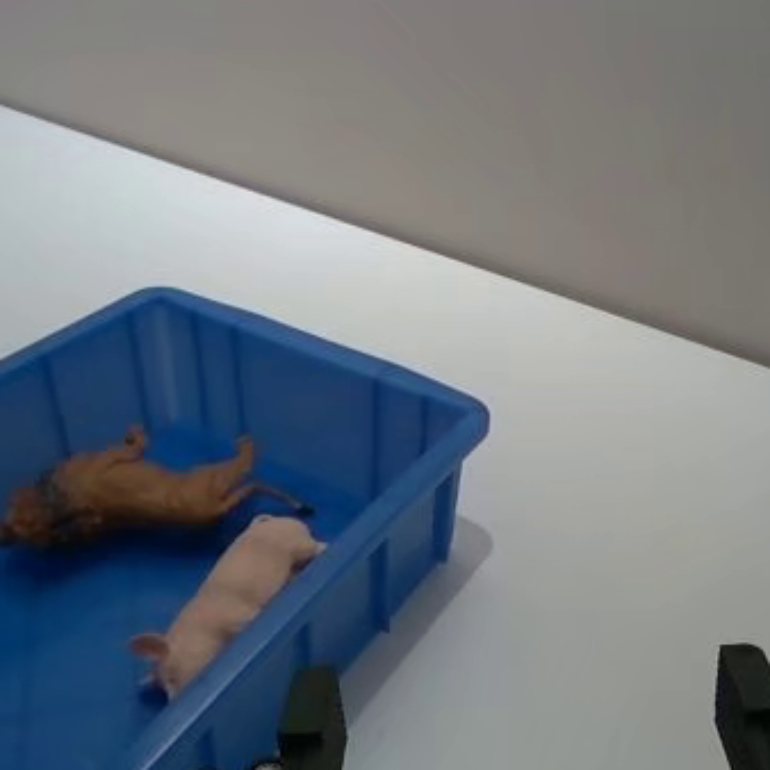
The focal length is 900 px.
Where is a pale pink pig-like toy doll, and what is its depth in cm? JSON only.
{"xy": [272, 547], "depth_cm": 34.7}
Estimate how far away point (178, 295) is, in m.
0.407
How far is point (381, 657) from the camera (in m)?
0.346
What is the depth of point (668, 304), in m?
0.582
